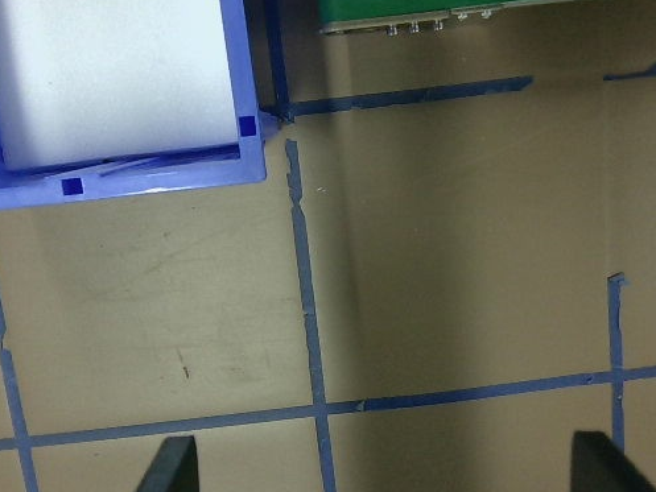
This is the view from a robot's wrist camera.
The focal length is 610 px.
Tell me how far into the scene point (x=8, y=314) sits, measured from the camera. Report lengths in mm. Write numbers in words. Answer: four hundred eighty millimetres
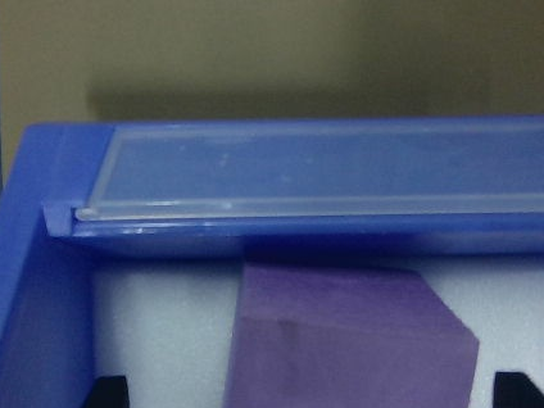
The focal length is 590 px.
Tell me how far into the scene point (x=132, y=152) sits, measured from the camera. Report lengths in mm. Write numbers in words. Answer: one hundred seventy-five millimetres
